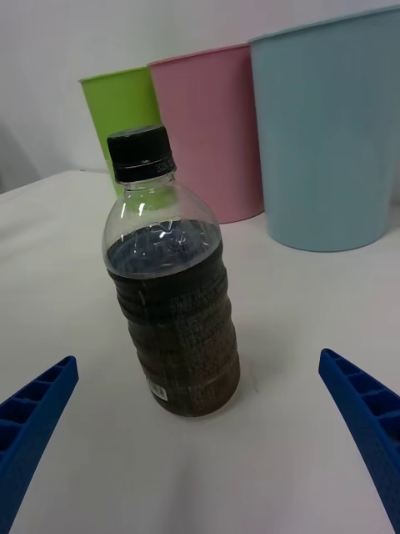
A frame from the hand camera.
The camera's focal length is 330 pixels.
**the bottle broader than 0.04 m**
Yes

**The light blue bin or the dark label: which one is nearer the camera?**
dark label

**What's the depth of the bottle in this frame (m)? Number only.**
0.17

